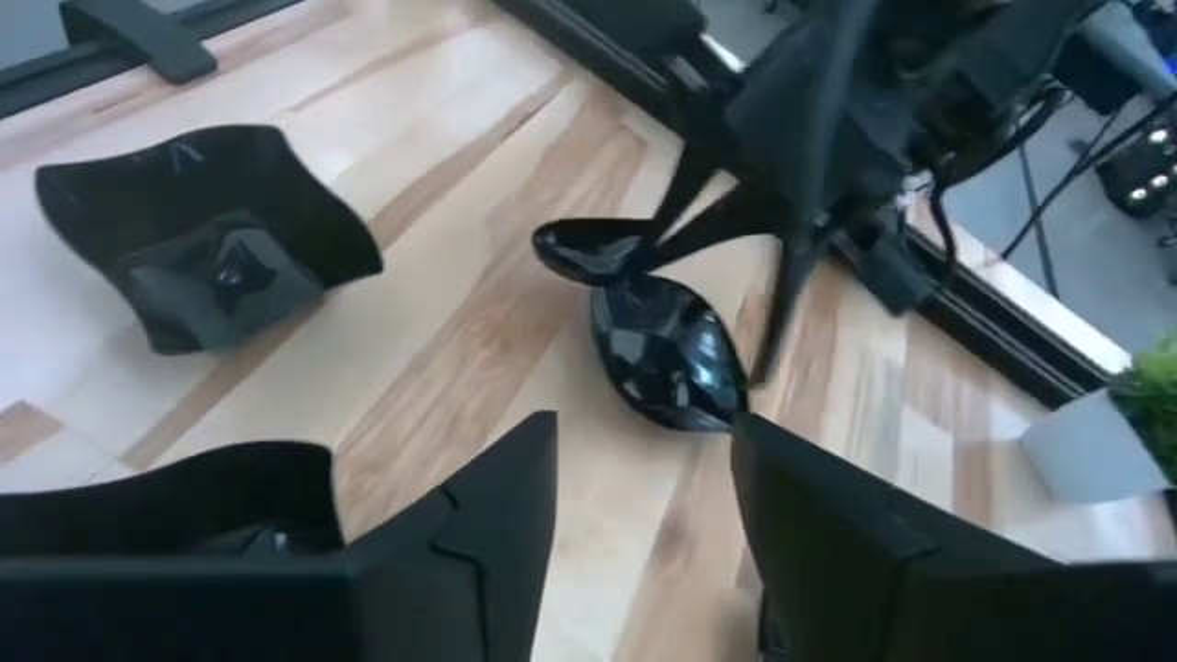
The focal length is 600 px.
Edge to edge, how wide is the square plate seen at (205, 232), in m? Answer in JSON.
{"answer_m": 0.084}

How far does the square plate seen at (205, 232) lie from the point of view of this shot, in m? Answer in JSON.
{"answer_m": 0.245}

